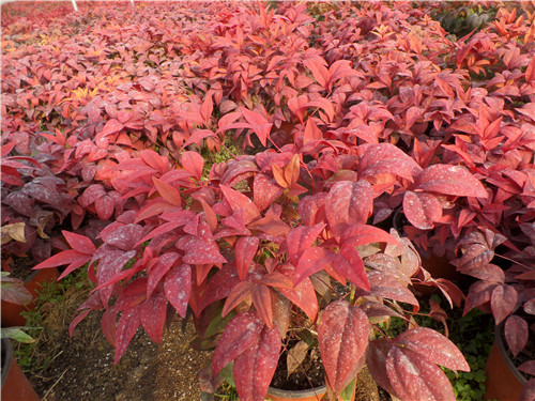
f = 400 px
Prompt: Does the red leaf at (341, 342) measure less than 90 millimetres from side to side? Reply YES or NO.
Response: YES

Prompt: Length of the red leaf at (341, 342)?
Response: Roughly 70 millimetres

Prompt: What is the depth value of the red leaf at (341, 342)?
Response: Roughly 310 millimetres

